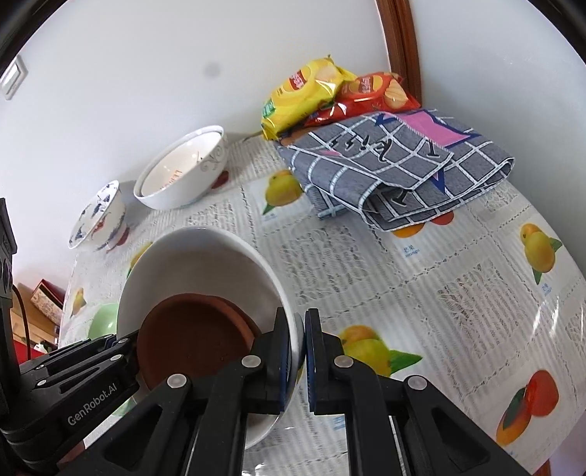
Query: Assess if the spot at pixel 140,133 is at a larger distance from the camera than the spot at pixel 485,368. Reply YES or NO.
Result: YES
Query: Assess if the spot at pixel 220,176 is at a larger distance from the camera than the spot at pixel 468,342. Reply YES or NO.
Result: YES
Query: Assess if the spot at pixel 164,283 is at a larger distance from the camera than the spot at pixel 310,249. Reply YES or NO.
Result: NO
